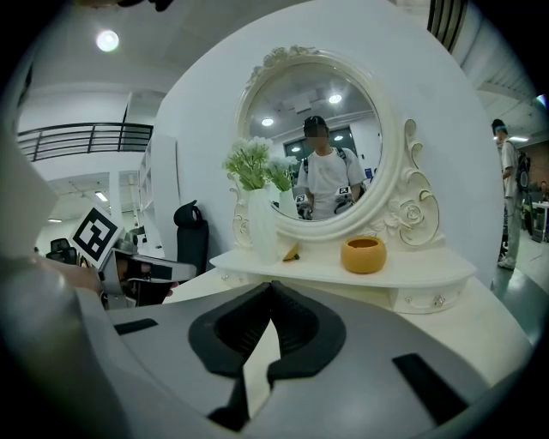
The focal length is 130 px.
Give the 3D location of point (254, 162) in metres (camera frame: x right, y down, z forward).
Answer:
(-0.053, -0.146, 0.326)

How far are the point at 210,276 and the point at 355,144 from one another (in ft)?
2.268

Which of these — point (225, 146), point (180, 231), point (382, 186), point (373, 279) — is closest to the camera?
point (373, 279)

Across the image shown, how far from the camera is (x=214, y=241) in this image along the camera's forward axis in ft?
2.509

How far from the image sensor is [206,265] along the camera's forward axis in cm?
69.4

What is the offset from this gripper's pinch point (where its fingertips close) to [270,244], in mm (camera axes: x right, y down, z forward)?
(-3, 21, 235)

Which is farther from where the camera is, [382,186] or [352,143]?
[352,143]

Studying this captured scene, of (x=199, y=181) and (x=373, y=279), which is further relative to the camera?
(x=199, y=181)

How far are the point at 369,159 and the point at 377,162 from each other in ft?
0.078

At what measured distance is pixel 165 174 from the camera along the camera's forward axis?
914 millimetres

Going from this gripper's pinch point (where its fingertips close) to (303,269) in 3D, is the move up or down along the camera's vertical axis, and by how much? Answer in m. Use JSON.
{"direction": "down", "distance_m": 0.072}

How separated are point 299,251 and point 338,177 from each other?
23.9cm

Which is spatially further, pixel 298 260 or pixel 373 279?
pixel 298 260

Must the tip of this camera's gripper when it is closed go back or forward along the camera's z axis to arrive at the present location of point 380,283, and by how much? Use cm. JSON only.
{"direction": "forward", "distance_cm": 7.3}

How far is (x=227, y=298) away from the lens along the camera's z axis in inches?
3.02

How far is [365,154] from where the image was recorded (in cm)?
27.8

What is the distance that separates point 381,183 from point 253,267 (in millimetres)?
386

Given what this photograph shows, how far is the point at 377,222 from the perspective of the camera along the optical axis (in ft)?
0.876

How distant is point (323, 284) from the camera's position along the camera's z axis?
0.335 meters

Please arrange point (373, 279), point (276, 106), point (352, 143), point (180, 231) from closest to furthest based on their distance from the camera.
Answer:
point (373, 279)
point (352, 143)
point (276, 106)
point (180, 231)

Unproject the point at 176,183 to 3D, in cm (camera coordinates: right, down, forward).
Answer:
(-89.2, -31.3, 99.5)

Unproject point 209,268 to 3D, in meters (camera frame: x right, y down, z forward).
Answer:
(-0.382, 0.305, 0.691)

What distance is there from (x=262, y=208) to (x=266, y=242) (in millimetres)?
89

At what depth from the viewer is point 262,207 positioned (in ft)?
1.086

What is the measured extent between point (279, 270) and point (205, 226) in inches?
20.89

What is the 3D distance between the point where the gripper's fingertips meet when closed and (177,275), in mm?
123

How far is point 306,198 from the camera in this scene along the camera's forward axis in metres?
0.398
